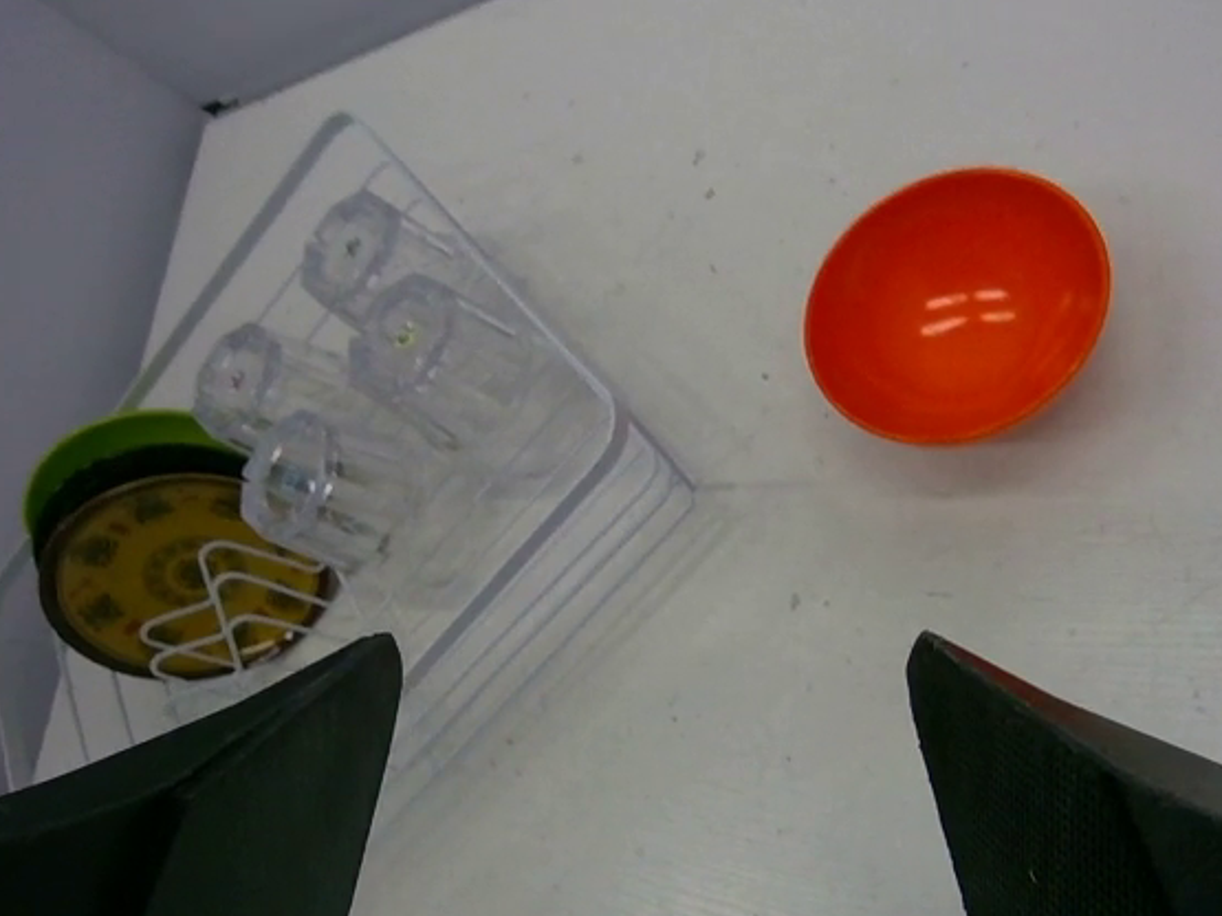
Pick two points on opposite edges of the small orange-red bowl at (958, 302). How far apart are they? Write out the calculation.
Actual span ≈ 11.1 cm
Edges: (848, 416), (1069, 195)
Span in pixels = √((1069 - 848)² + (416 - 195)²) = 313 px
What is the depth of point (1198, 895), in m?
0.07
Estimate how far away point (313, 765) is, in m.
0.11
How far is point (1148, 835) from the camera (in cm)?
8.1
